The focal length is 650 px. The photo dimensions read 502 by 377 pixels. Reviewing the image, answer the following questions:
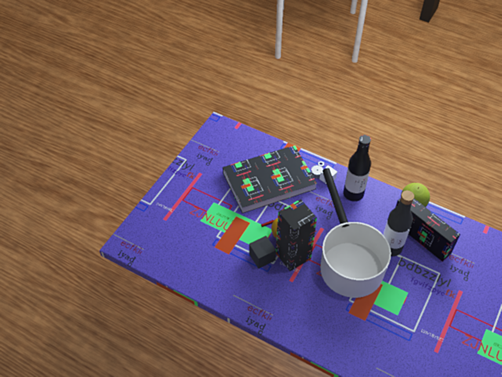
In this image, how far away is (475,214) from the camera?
265.2 cm

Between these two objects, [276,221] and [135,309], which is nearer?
[276,221]

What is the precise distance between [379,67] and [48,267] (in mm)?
1807

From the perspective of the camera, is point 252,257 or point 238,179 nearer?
point 252,257

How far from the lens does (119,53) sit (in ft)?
10.654

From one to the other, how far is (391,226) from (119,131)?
1.641 metres

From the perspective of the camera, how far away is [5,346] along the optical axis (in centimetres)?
230.4

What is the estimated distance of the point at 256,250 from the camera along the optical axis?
167.7 centimetres

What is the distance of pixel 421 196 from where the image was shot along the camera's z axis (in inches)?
69.39

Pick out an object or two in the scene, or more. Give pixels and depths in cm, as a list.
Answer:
- book (269, 178): 185.0 cm

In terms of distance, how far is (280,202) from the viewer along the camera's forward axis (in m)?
1.834

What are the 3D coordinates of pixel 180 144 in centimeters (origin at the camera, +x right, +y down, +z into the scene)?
(-31.2, -19.7, 288.2)

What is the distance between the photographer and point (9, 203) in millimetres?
2686

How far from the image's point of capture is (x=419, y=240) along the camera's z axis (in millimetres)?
1744

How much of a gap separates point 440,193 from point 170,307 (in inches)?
47.63

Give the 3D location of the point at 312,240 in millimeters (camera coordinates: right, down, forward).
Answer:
(156, 132, 1645)

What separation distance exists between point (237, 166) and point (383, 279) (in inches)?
20.56
